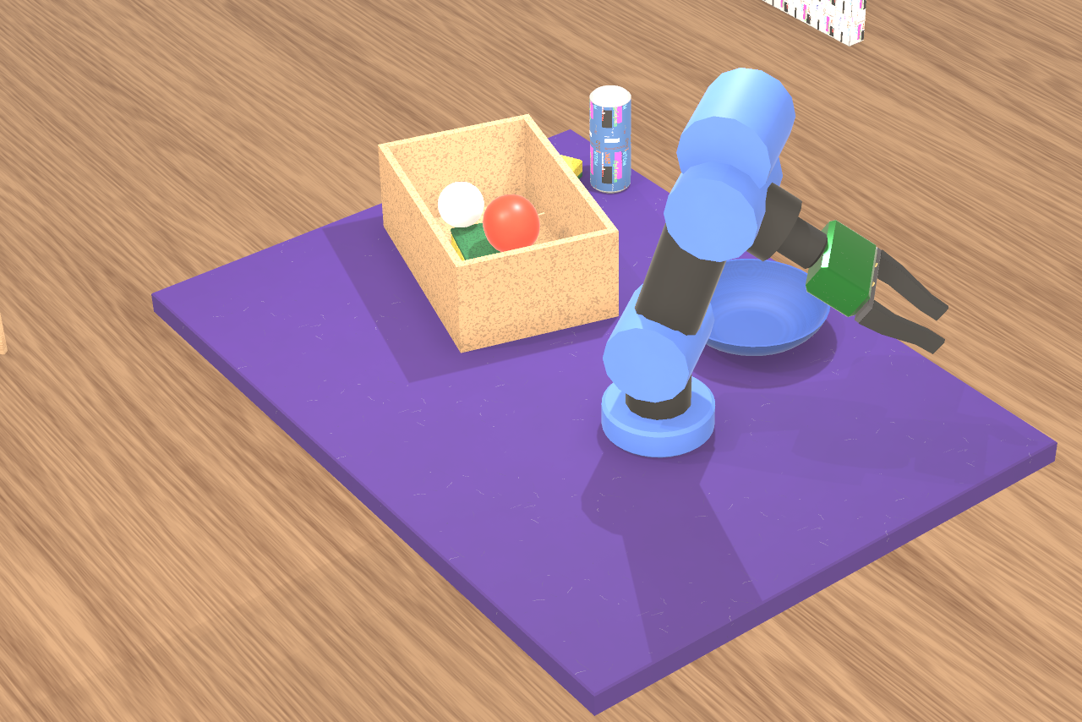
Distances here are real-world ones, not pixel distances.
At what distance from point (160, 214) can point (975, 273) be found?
5.344 feet

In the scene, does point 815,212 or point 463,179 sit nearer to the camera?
point 463,179

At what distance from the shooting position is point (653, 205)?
2.87 m

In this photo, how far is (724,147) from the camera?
7.202ft

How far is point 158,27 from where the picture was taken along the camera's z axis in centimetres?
518.8

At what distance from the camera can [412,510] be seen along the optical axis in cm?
237.6

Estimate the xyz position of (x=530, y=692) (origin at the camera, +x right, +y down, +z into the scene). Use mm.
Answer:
(-16, 503, 3379)

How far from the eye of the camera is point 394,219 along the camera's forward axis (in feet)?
9.10

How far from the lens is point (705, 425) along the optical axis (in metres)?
2.44

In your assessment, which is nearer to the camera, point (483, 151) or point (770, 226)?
point (770, 226)

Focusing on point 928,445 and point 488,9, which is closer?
point 928,445

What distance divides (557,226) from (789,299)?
12.46 inches

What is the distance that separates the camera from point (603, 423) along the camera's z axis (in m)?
2.47

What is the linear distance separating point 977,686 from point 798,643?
28.0cm

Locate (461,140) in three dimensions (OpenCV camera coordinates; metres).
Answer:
(-0.099, -0.276, 2.798)

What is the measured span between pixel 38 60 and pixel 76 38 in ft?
0.41

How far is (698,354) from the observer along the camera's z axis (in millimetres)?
2403
